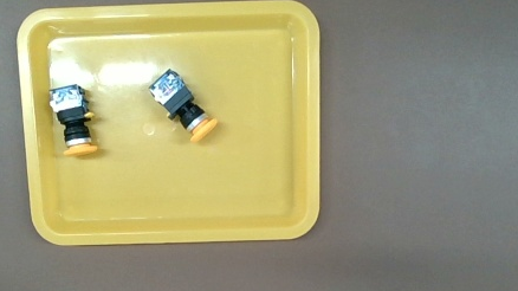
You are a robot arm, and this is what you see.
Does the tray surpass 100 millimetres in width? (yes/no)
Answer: Yes.
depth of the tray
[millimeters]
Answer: 551 millimetres.
